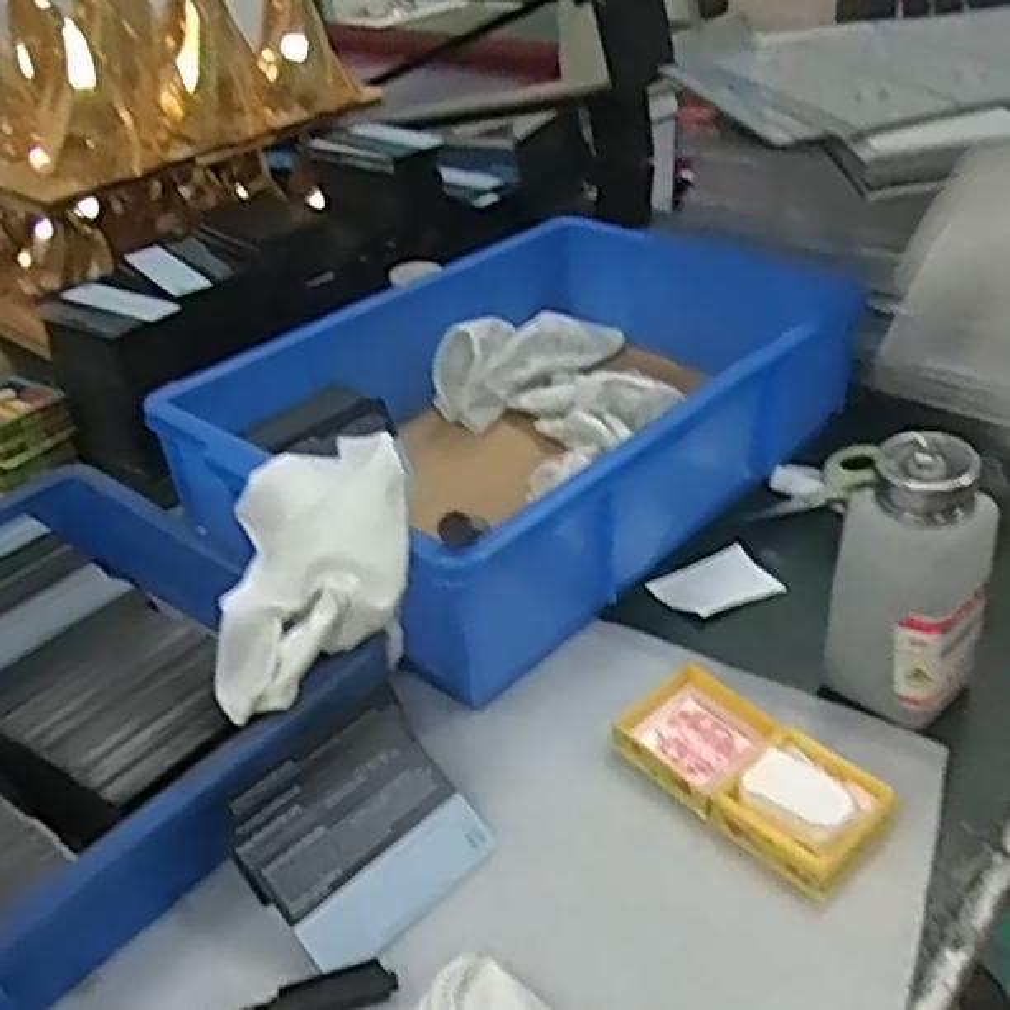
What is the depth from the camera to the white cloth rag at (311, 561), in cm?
46.0
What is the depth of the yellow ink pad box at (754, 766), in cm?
44.9
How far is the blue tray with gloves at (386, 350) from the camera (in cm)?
63.7
